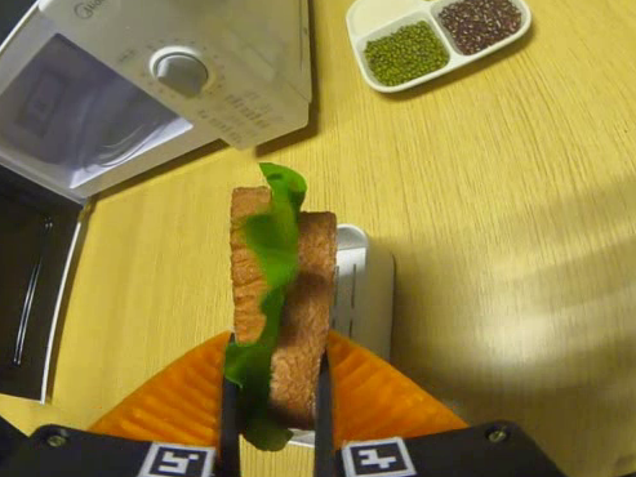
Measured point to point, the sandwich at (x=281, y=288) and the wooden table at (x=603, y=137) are 8.7 inches apart.
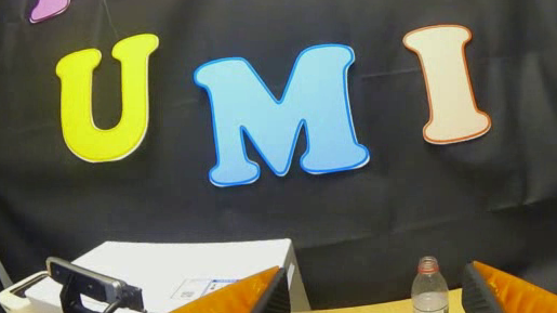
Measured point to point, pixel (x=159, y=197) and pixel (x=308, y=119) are 15.6 inches apart.
